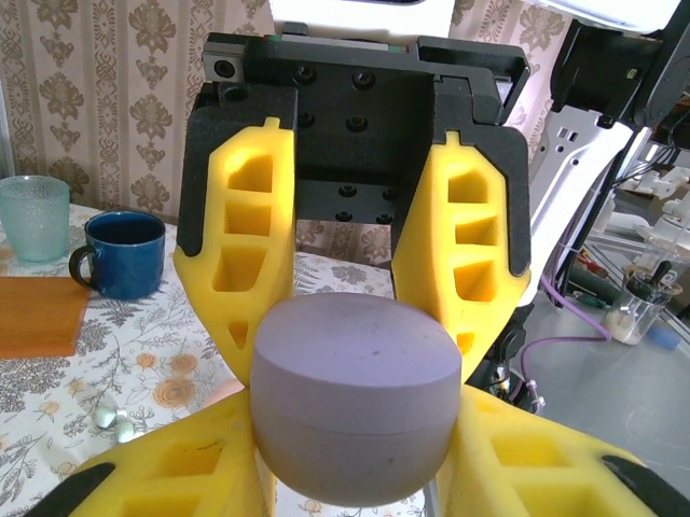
Query: i need the depth for pixel (277, 117)
Result: 10.5 cm
Query: Between the lilac charging case at (356, 400) and pixel (491, 126), how much farther out is the latter?
Result: 4.7 cm
Query: Distance of the orange mat at (38, 312) from the lens?
Result: 45.2 cm
Query: Distance from camera: which is greater, the blue mug at (127, 253) or pixel (492, 250)?
Result: the blue mug at (127, 253)
Query: Check whether the distance from the camera to pixel (562, 35) is below 80 cm.
Result: yes
